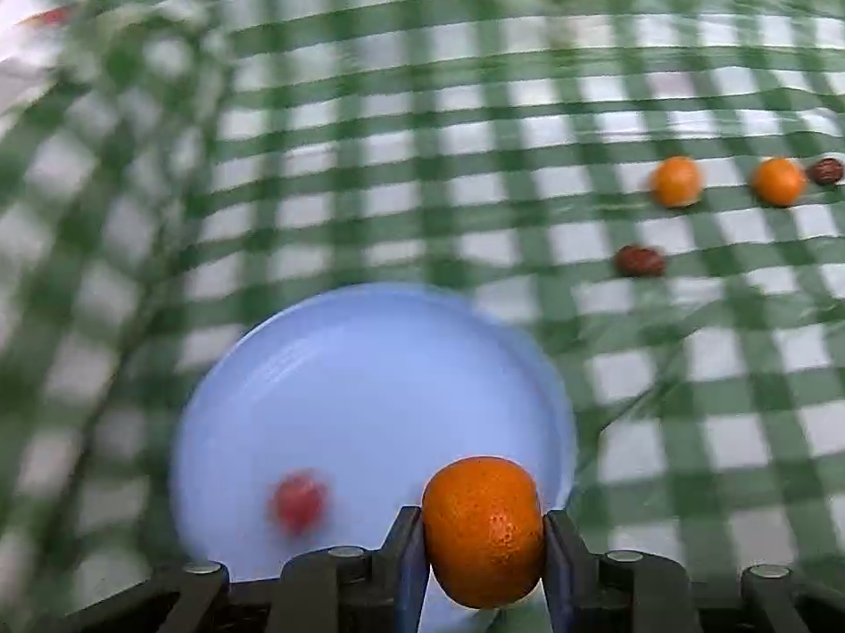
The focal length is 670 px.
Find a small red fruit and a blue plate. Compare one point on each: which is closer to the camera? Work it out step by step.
Small red fruit: at (302, 498), depth ≈ 29.9 cm
Blue plate: at (366, 385), depth ≈ 35.9 cm
Depths: 29.9 < 35.9
Closer to the camera: small red fruit
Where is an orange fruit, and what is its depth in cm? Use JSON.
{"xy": [485, 546], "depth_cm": 13.2}
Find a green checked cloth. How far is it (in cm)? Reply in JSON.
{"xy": [396, 23], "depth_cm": 51.1}
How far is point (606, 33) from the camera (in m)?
0.528
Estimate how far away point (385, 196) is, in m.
0.457
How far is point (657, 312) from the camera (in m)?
0.393
